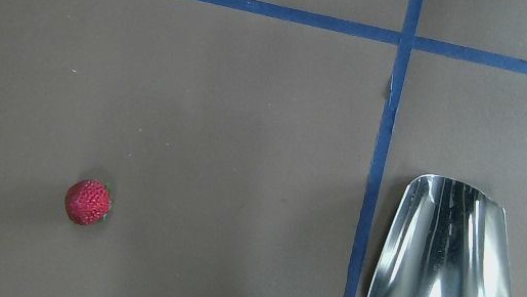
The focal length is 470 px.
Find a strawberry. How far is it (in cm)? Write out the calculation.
Position in the image: (87, 202)
Endpoints: (83, 180), (92, 222)
Apparent span = √((92 − 83)² + (222 − 180)²) = 43 px
True span ≈ 3.1 cm
Distance = focal length × true span / apparent span = 470 × 3.1 / 43 = 33.9 cm
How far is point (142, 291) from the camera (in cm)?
35.3
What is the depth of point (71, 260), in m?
0.35
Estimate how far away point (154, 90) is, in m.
0.36
